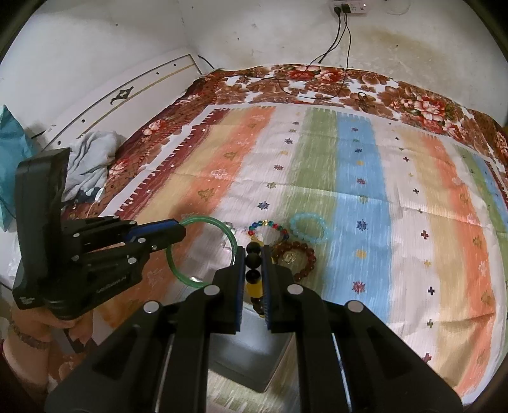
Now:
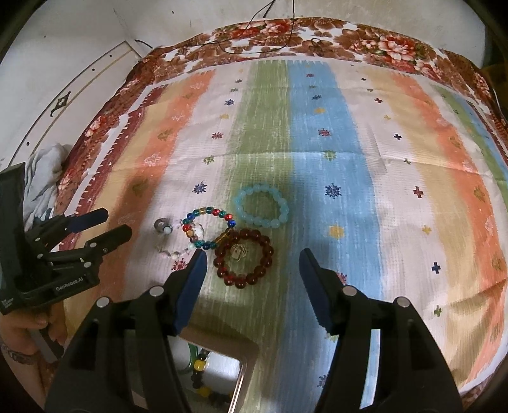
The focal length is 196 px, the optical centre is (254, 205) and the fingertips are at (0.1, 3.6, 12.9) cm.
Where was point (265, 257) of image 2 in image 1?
[309, 263]
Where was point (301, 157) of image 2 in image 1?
[342, 197]
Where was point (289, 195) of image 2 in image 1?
[331, 224]
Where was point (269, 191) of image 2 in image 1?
[317, 218]
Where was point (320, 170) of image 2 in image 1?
[355, 209]
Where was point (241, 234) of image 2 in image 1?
[293, 245]
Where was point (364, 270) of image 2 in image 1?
[377, 284]
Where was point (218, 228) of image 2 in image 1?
[275, 238]
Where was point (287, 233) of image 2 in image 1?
[326, 249]
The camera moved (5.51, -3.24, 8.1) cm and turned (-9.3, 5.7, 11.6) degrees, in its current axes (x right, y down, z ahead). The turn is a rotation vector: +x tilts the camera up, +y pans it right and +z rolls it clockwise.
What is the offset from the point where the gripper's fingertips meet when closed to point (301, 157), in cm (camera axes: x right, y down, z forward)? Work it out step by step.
In image 1: (342, 197)
Lens distortion: too large to triangulate
Depth by eye: about 27.9 cm
Right of the camera: about 7.0 cm
Down from the camera: about -7.2 cm
From the fingertips = (right, down, depth) - fingertips = (7.0, -7.2, 27.9) - (0.1, 3.6, 12.9) = (6.9, -10.8, 15.0) cm
Between the fingers? no
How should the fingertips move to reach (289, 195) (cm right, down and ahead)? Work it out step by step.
In image 1: (331, 224)
Lens distortion: too large to triangulate
Depth by eye: about 25.3 cm
Right of the camera = (x - centre x) * depth / focal length = (289 - 254) * 25.3 / 196 = 4.5 cm
Down from the camera = (y - centre y) * depth / focal length = (195 - 205) * 25.3 / 196 = -1.3 cm
From the fingertips = (right, down, depth) - fingertips = (4.5, -1.3, 25.3) - (0.1, 3.6, 12.9) = (4.4, -4.9, 12.4) cm
Between the fingers? no
